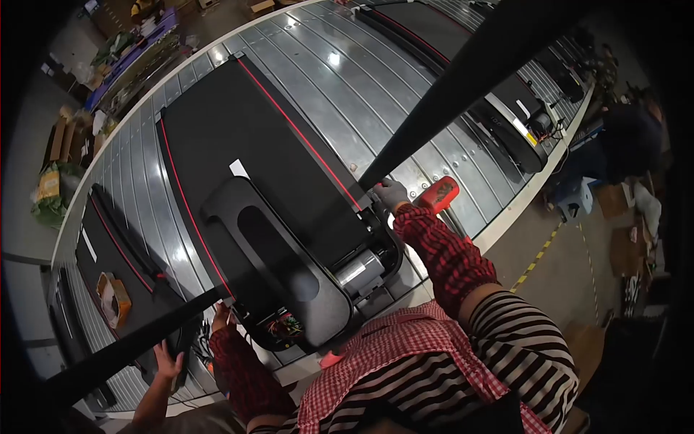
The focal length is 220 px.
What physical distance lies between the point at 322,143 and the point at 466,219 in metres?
0.502

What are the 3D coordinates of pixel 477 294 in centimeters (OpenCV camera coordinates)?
(19.4, 10.5, 26.1)

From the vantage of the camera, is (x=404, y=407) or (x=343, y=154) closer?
(x=404, y=407)

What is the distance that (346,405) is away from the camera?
19.4 cm

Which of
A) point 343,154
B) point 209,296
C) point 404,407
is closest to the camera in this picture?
point 404,407

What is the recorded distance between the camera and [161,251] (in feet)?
2.047

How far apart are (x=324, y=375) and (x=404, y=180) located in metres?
0.568

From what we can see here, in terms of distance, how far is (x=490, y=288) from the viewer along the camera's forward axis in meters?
0.257

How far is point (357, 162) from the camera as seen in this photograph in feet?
2.168

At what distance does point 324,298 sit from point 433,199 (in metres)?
0.385

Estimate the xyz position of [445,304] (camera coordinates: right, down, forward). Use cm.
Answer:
(17.2, 13.7, 32.1)

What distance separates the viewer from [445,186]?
0.574m

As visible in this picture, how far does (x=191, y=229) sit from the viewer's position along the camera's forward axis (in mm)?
552

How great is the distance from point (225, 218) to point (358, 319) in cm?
45.6

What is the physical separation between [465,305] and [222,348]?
49.3 cm

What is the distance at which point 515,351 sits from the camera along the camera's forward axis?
13.3 cm

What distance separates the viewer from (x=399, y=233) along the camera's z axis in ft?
1.514

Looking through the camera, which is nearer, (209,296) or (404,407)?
(404,407)

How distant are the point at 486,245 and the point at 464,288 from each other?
45.1cm

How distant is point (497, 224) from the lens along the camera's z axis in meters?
0.626

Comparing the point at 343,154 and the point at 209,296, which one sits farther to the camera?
the point at 343,154

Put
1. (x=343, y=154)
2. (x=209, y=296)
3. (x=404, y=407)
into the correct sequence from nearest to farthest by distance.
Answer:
(x=404, y=407) → (x=209, y=296) → (x=343, y=154)

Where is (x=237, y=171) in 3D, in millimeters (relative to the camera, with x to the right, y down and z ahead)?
(-296, -143, 572)
